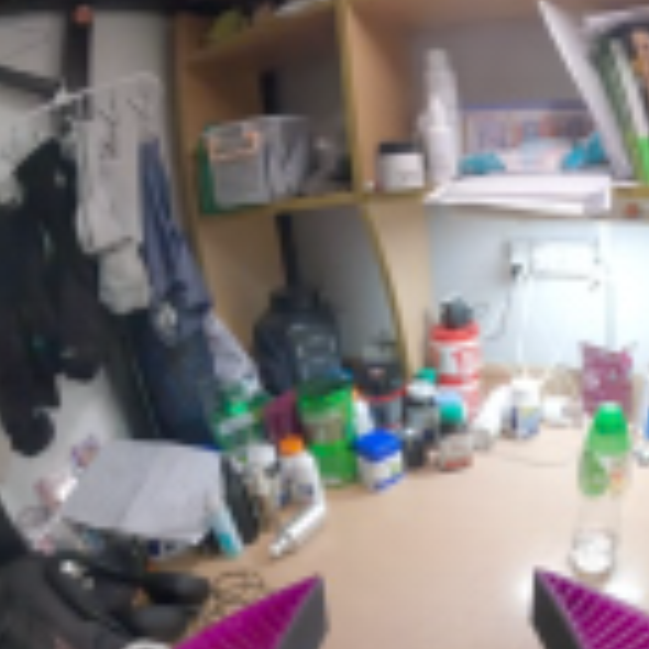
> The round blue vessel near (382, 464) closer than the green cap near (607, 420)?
No
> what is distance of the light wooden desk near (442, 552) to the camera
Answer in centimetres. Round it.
59 cm
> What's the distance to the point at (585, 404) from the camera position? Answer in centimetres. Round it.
83 cm
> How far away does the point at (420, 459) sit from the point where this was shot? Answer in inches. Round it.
32 in
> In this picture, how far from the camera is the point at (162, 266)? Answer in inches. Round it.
30 in
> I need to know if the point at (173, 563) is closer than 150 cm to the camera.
Yes
